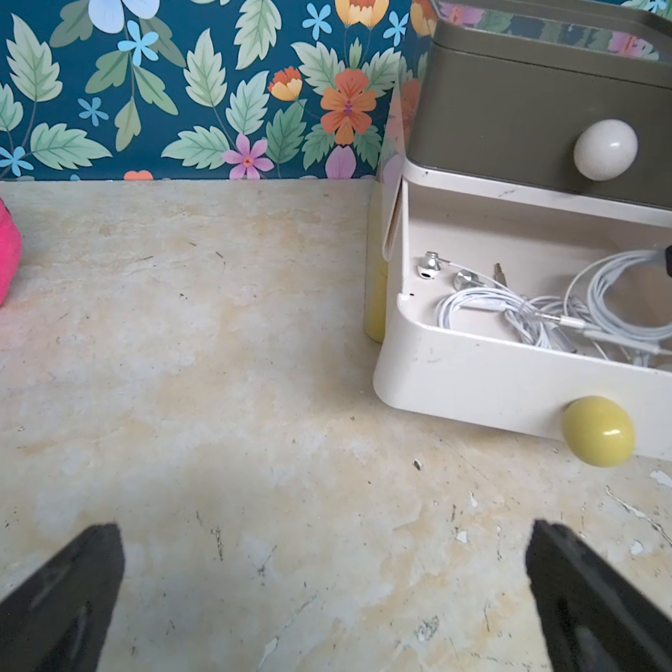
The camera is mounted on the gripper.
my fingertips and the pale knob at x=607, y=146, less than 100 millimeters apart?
No
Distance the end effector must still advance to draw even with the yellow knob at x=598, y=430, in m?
0.08 meters.
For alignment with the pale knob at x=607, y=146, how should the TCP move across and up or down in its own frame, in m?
Move 0.14 meters right and 0.05 meters up.
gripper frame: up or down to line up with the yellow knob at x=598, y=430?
Move the gripper down.
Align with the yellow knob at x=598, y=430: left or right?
It's right for the yellow knob at x=598, y=430.
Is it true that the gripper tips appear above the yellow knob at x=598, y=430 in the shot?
No.
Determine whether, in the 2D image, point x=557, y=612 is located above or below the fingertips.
Point x=557, y=612 appears below the fingertips in the 2D image.
